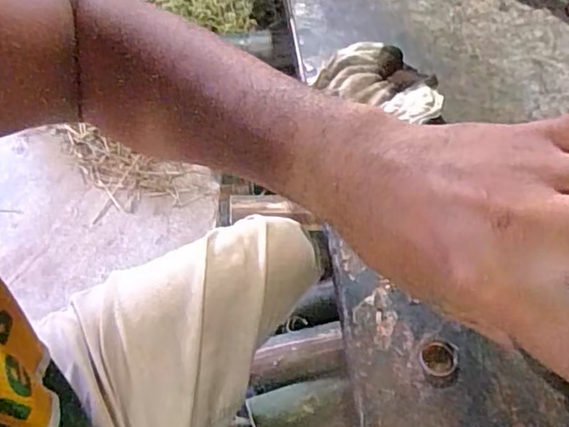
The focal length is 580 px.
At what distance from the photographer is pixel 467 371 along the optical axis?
0.53 metres

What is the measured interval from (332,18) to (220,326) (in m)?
0.45

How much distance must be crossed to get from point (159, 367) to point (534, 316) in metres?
0.44

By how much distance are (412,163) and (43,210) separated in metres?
1.17

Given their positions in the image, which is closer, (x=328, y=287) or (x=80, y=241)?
(x=328, y=287)

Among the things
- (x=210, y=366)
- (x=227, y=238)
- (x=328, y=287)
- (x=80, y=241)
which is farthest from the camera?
(x=80, y=241)

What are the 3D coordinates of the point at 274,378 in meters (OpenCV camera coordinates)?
(-0.017, 0.269, 0.949)

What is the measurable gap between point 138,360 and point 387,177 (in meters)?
0.41

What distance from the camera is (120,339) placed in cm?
56.3

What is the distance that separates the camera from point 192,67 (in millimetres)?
316

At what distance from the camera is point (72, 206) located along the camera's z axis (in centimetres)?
127.6

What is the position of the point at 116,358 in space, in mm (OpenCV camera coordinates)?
(-160, 139, 551)

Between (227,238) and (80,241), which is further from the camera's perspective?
(80,241)

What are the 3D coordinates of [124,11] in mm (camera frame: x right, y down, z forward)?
(-96, -121, 345)

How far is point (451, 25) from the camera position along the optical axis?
2.552ft

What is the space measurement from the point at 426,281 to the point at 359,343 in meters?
0.33

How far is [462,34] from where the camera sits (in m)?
0.77

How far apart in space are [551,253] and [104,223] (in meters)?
1.16

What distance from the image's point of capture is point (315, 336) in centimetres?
94.6

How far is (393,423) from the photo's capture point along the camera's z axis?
503mm

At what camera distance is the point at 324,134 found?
270 millimetres

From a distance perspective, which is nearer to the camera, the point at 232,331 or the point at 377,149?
the point at 377,149

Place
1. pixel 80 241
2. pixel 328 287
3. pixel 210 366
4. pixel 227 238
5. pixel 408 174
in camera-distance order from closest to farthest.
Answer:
pixel 408 174 → pixel 210 366 → pixel 227 238 → pixel 328 287 → pixel 80 241
